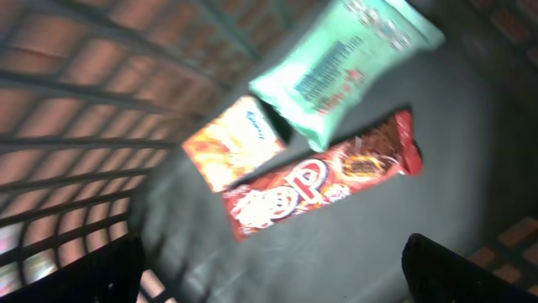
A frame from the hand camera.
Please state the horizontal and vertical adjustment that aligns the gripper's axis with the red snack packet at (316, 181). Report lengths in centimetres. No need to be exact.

It's 4 cm to the right and 5 cm down.

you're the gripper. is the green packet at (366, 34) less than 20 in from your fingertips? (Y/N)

Y

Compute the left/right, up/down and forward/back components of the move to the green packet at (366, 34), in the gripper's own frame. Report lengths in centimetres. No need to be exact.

The hand-frame displacement from the fingertips to the green packet at (366, 34) is 7 cm to the right, 6 cm up and 15 cm forward.

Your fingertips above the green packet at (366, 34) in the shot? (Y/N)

N.

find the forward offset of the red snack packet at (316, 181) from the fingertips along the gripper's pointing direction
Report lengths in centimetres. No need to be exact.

Still 12 cm.

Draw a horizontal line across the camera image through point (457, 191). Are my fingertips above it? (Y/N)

N.

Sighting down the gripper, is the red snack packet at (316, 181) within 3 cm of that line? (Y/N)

N

